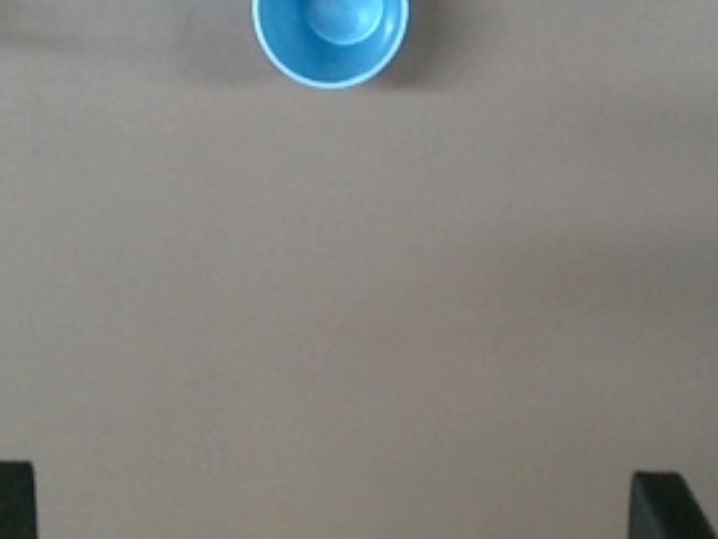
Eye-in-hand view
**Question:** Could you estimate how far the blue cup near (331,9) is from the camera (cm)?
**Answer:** Approx. 59.5 cm

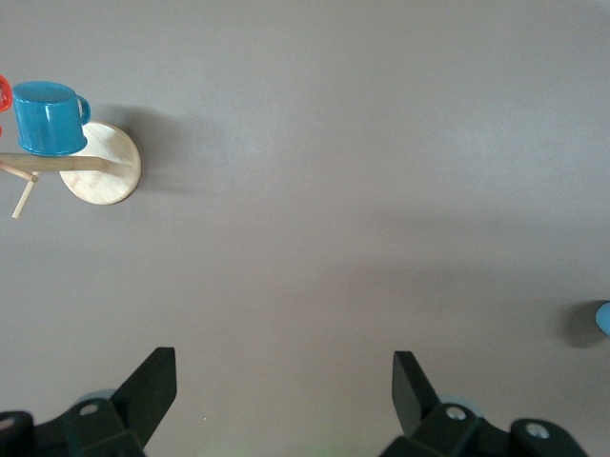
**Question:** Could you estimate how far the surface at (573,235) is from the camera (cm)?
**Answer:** Approx. 60.0 cm

